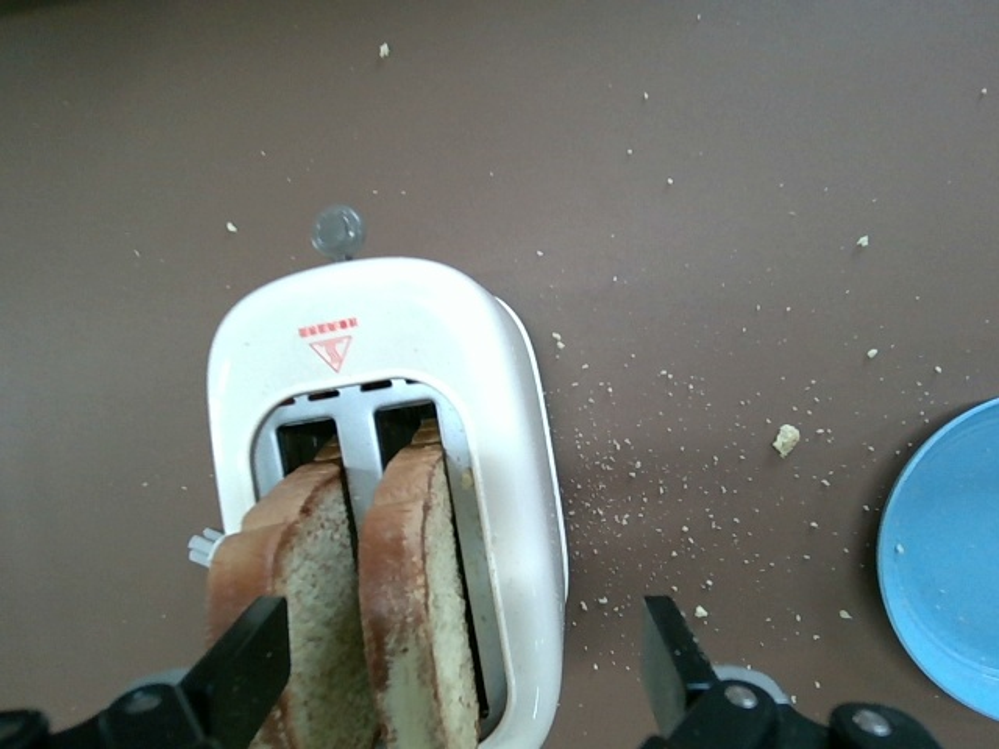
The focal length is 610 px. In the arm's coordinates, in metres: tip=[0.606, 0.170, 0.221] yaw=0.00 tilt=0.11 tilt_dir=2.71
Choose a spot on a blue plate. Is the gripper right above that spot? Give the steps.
Blue plate: at (938, 539)
Spot straight below the gripper: (496, 536)
Offset right in the image ≈ 0.251 m
Offset up in the image ≈ -0.047 m
Image right, in the arm's axes = (cos(yaw), sin(yaw)) = (cos(0.00), sin(0.00)) = (1.000, 0.000)
Image up, in the arm's axes = (-sin(yaw), cos(yaw)) = (0.000, 1.000)
Move = offset right × image right + offset up × image up = 0.251 × (1.000, 0.000) + (-0.047) × (0.000, 1.000) = (0.251, -0.047) m
Goal = tip + move = (0.606, 0.170) + (0.251, -0.047) = (0.857, 0.123) m
Length of the move = √(0.251² + (-0.047)²) = 0.255 m
Lined up (within 0.02 m)? 0.255 ≥ 0.02, so no
